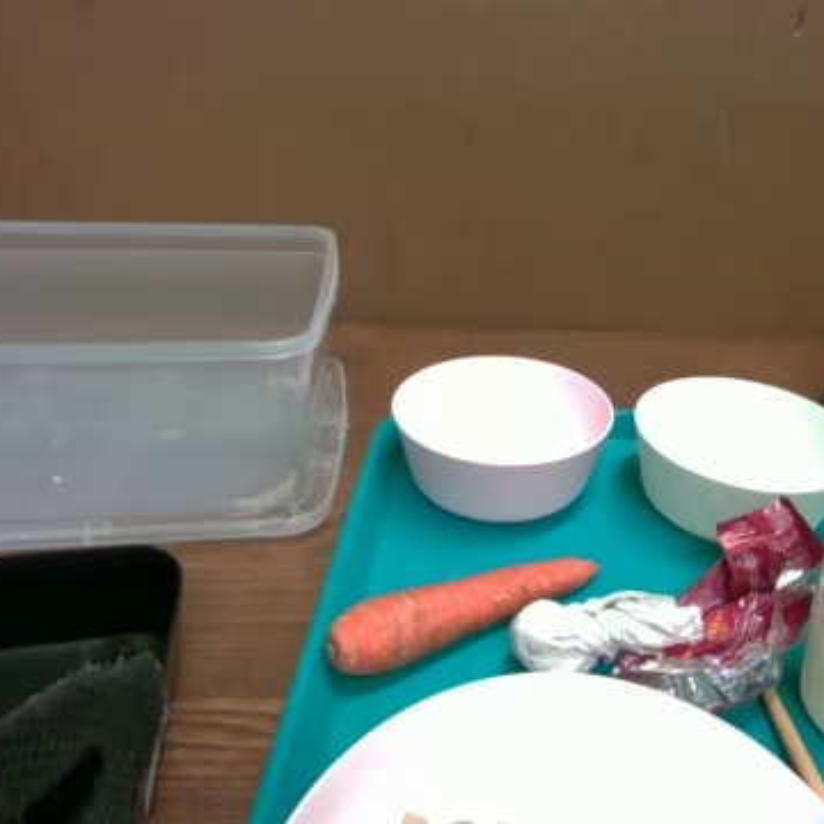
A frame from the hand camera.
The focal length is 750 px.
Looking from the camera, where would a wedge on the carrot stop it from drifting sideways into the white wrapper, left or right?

right

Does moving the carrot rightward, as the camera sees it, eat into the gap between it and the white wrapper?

yes

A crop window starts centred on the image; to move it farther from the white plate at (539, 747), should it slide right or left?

left

